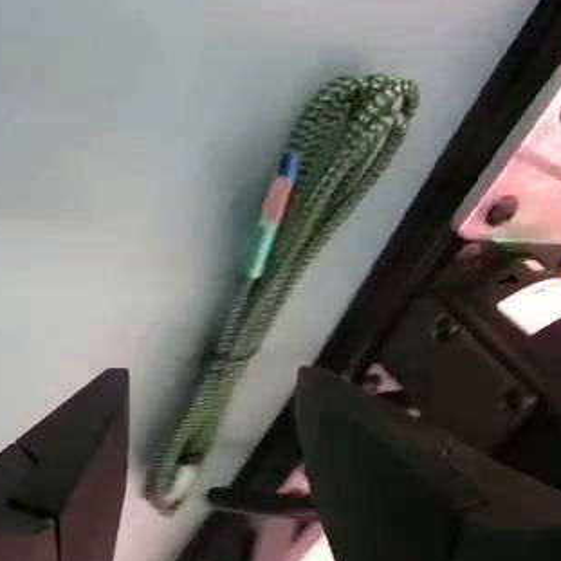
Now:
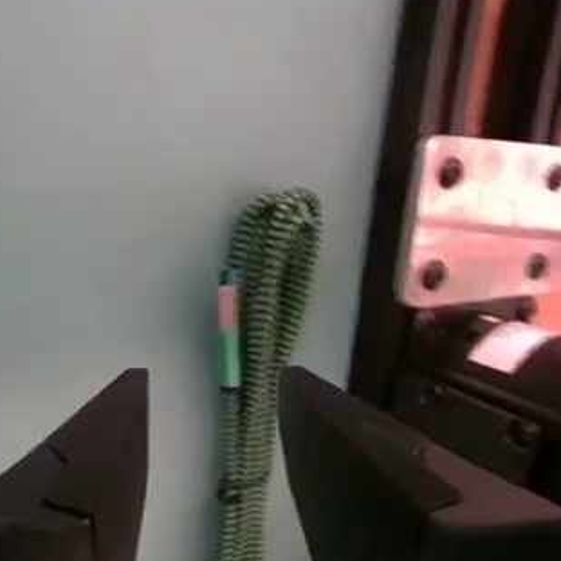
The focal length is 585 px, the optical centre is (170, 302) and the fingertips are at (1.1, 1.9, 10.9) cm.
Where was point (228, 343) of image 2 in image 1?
[263, 237]
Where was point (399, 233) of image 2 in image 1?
[489, 160]
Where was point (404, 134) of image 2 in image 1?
[548, 42]
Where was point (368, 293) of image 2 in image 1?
[421, 204]
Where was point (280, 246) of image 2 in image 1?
[357, 146]
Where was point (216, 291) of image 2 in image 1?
[270, 180]
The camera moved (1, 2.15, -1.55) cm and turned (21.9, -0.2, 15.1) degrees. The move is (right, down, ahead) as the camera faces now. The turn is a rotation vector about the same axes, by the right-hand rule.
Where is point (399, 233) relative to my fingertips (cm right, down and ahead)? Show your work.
In image 1: (489, 160)
Lens distortion: small
Corrected for the turn = (489, 160) rotated by (-21.9, 0.2, -15.1) degrees = (461, 309)
Parallax in y = 309 - 233 = 76 px
Pixels from centre = 309 - 302 = 7 px
Depth = (focal length · move down - pixels from centre · move ahead) / parallax = (585 · 2.15 - 7 · (-1.55)) / 76 = (1257.75 - (-10.85)) / 76 = 1268.6 / 76 = 16.7 cm
Right of the camera = (x - centre x) · depth / focal length = (399 - 170) · 16.7 / 585 = 6.5 cm
Down from the camera = (y - centre y) · depth / focal length = (233 - 302) · 16.7 / 585 = -2.0 cm
Offset = (right, down, depth) - fingertips = (6.5, -2.0, 16.7) - (1.1, 1.9, 10.9) = (5.4, -3.9, 5.8) cm
Would the fingertips close on that exact spot? no
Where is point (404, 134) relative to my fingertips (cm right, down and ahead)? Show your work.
In image 1: (548, 42)
Lens distortion: small
Corrected for the turn = (548, 42) rotated by (-21.9, 0.2, -15.1) degrees = (464, 201)
Parallax in y = 201 - 134 = 67 px
Pixels from centre = 201 - 302 = -101 px
Depth = (focal length · move down - pixels from centre · move ahead) / parallax = (585 · 2.15 - (-101) · (-1.55)) / 67 = (1257.75 - 156.55) / 67 = 1101.2 / 67 = 16.4 cm
Right of the camera = (x - centre x) · depth / focal length = (404 - 170) · 16.4 / 585 = 6.6 cm
Down from the camera = (y - centre y) · depth / focal length = (134 - 302) · 16.4 / 585 = -4.7 cm
Offset = (right, down, depth) - fingertips = (6.6, -4.7, 16.4) - (1.1, 1.9, 10.9) = (5.5, -6.6, 5.5) cm
Would the fingertips close on that exact spot? no
